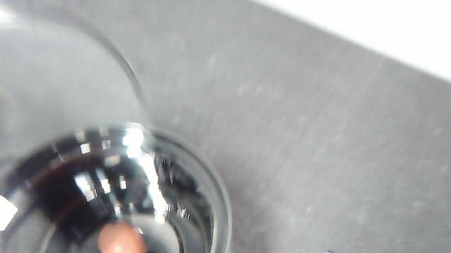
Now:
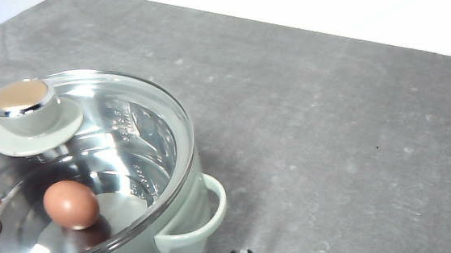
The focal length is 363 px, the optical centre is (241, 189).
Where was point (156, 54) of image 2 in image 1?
[188, 49]
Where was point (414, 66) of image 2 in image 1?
[442, 102]
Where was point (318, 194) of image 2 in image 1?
[328, 242]
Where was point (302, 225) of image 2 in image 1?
out of view
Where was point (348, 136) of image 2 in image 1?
[365, 181]
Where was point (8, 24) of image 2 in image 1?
out of view
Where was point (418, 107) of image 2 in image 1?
[436, 155]
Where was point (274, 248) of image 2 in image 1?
out of view
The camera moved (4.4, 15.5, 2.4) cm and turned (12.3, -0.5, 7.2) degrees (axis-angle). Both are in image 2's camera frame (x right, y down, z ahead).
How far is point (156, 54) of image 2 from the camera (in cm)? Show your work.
In image 1: (188, 49)
Lens distortion: small
Without the rotation = (188, 49) rotated by (-12.3, 0.5, -7.2) degrees = (183, 140)
Disparity in y = 140 - 54 = 86 px
Pixels from centre = 140 - 189 = -49 px
Depth = (focal length * move down - pixels from centre * move ahead) / disparity = (363 * 15.5 - (-49) * 2.4) / 86 = (5626.5 - (-117.6)) / 86 = 5744.1 / 86 = 66.8 cm
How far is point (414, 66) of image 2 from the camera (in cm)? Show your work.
In image 1: (442, 102)
Lens distortion: small
Without the rotation = (442, 102) rotated by (-12.3, 0.5, -7.2) degrees = (432, 157)
Disparity in y = 157 - 66 = 91 px
Pixels from centre = 157 - 189 = -32 px
Depth = (focal length * move down - pixels from centre * move ahead) / disparity = (363 * 15.5 - (-32) * 2.4) / 91 = (5626.5 - (-76.8)) / 91 = 5703.3 / 91 = 62.7 cm
